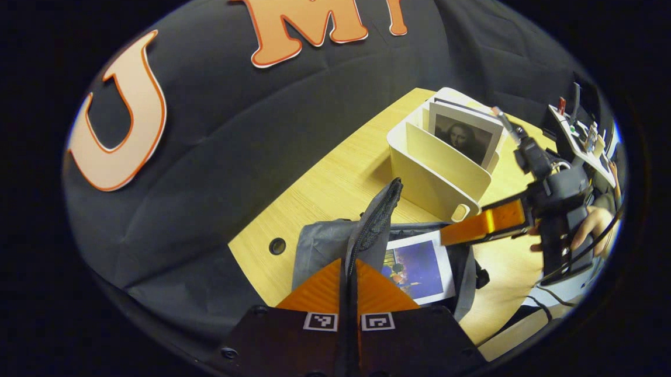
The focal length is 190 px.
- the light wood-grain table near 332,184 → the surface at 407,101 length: 0.612 m
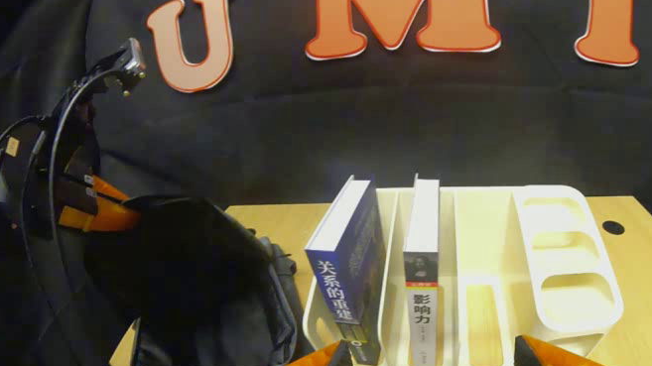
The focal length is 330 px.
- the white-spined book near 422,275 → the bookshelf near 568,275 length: 0.176 m
